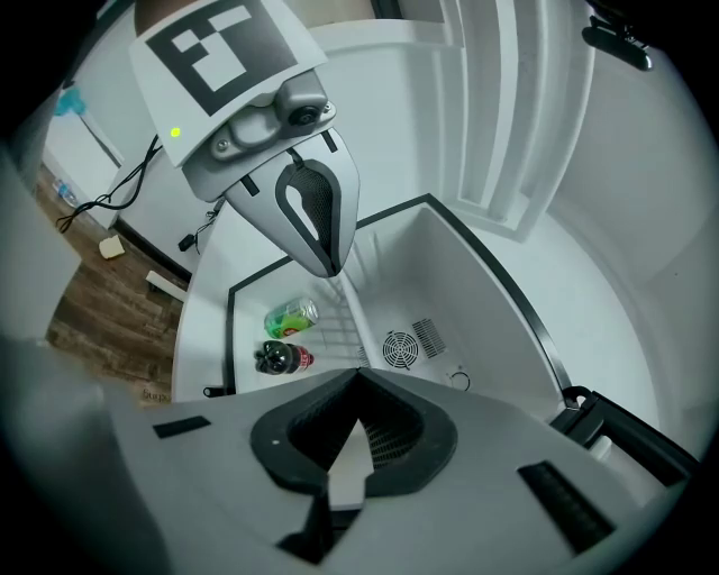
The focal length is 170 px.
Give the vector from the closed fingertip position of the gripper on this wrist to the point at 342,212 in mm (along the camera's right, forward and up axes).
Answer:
(-6, 16, 109)

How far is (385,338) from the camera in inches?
15.48

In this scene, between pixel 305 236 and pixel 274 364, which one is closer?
pixel 305 236

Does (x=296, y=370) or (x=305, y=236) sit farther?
(x=296, y=370)

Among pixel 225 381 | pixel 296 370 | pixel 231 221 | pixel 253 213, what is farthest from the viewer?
pixel 231 221

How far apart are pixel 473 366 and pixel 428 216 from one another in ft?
1.04

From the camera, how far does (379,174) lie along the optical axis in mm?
754

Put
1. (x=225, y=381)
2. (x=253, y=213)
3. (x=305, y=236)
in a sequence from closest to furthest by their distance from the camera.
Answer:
(x=253, y=213)
(x=305, y=236)
(x=225, y=381)

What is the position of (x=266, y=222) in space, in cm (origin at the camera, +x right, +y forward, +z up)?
(-6.0, 9.9, 4.2)

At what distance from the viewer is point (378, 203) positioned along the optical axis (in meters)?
0.89

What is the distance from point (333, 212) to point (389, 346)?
33.8 centimetres

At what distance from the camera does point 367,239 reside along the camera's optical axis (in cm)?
30.0

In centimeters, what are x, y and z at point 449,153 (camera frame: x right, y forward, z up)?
(50.4, 72.6, 73.8)

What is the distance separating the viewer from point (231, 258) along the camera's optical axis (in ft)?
1.22

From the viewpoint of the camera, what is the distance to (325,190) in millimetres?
123

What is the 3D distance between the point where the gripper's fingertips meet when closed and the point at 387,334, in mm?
306

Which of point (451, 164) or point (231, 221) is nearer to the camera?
point (231, 221)

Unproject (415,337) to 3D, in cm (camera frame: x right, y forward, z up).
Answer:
(13.2, 37.7, -11.9)

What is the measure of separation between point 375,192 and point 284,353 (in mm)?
861

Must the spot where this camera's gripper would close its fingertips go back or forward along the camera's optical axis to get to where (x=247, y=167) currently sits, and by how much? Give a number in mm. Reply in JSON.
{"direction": "back", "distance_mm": 28}

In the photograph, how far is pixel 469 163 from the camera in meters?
0.78

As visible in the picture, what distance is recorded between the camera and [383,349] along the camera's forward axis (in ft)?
1.26

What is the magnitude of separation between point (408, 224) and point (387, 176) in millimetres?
656

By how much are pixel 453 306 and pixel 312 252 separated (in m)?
0.31

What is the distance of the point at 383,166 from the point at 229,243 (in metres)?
0.75

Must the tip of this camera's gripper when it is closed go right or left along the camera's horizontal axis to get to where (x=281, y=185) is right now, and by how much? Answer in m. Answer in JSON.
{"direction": "left", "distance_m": 0.044}

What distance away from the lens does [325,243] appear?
0.464ft
